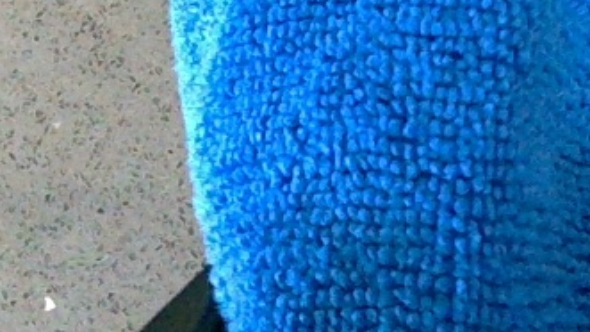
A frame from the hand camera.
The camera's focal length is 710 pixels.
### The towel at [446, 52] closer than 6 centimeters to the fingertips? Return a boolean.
True

